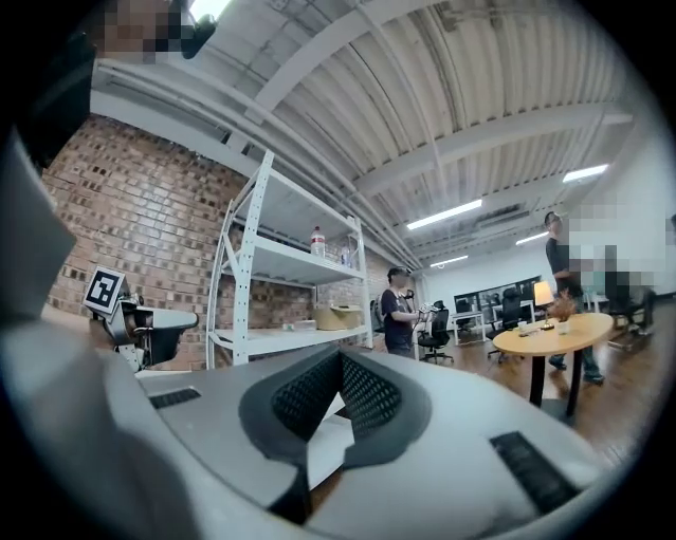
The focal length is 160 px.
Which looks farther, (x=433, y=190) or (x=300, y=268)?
(x=433, y=190)

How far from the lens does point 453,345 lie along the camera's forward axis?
11.405 ft

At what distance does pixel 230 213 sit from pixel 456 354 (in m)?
4.363

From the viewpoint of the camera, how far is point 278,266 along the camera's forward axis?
3.175ft

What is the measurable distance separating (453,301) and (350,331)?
17.758 feet

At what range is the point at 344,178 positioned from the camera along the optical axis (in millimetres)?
1713

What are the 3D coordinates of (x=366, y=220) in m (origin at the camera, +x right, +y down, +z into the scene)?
(0.484, -0.842, 2.629)

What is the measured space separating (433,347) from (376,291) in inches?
63.25

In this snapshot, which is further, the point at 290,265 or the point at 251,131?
the point at 251,131

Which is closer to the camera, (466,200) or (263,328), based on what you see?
(263,328)

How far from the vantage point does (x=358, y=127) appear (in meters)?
1.441

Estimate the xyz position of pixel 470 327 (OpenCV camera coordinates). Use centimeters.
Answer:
(421.9, 185.3, 416.0)

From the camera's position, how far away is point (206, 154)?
98.6 cm

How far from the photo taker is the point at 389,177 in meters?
1.871

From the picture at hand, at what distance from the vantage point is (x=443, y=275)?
5.081 m

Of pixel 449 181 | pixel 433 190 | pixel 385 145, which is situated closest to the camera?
pixel 385 145

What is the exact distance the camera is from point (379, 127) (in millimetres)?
1425

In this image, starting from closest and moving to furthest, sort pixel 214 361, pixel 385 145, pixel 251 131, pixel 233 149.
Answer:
pixel 214 361, pixel 251 131, pixel 233 149, pixel 385 145

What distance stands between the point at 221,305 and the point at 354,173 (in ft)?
7.608

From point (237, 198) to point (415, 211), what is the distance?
318.2 centimetres

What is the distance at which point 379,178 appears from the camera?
77.60 inches

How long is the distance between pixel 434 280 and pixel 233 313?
5.974 meters

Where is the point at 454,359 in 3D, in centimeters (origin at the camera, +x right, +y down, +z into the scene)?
(224.2, 175.1, 249.2)
